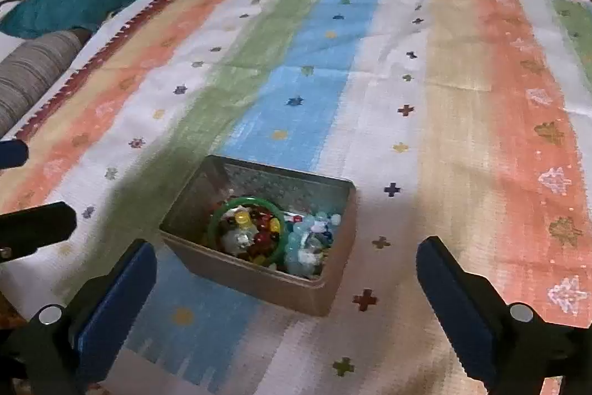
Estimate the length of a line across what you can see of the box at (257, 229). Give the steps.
Actual span ≈ 10.8 cm
Edges: (239, 291), (276, 167)
Apparent span = sqrt((276 - 239)^2 + (291 - 167)^2) = 129 px
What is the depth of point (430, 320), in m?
0.227
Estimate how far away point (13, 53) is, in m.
0.646
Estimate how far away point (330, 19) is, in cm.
56.4
